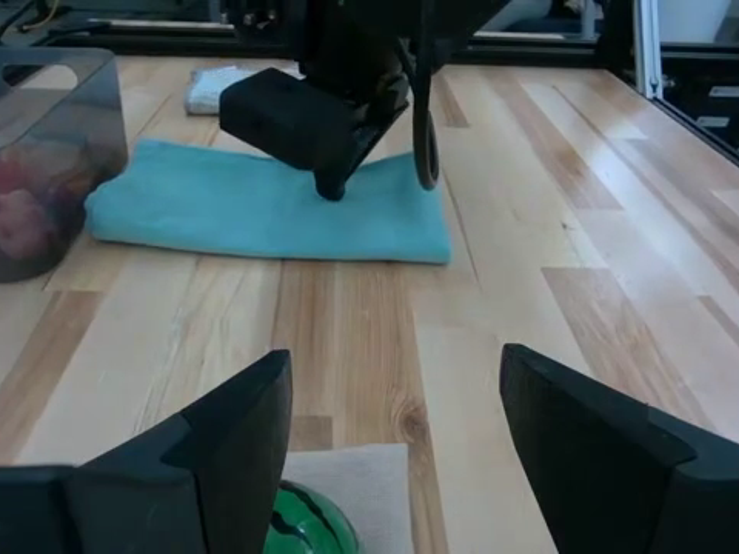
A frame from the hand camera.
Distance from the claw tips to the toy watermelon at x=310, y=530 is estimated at 1.9 in.
